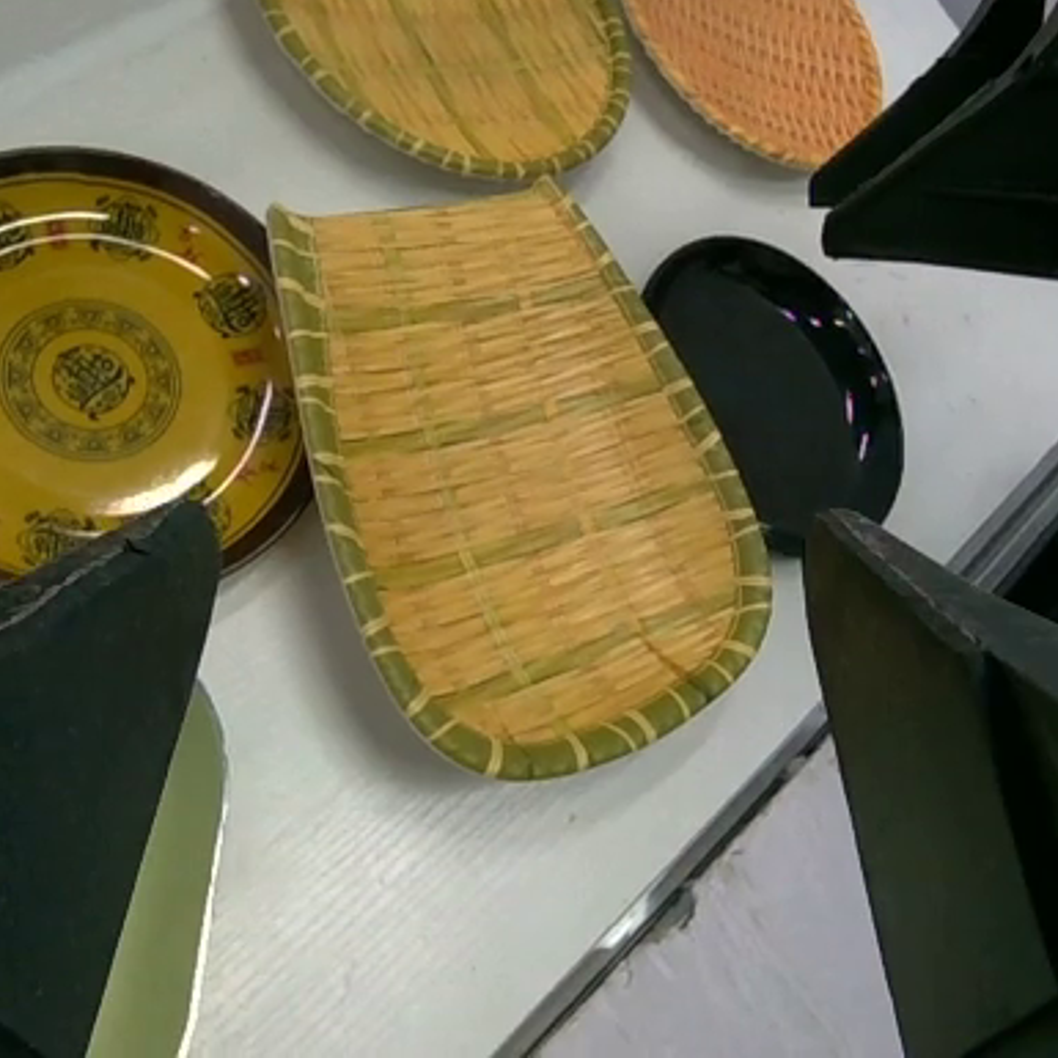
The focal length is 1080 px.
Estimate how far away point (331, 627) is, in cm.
35.2
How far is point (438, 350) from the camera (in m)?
0.39
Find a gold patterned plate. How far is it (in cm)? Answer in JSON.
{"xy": [53, 358], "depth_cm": 33.3}
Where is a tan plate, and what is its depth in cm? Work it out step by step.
Pixel: (548, 548)
Opposite edges: (422, 210), (625, 753)
Span in the image = √((625 − 422)² + (753 − 210)²) = 580 px
Real span ≈ 20.5 cm
Distance = focal length × real span ÷ span in the image = 1080 × 20.5 ÷ 580 = 38.2 cm
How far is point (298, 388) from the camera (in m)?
0.34
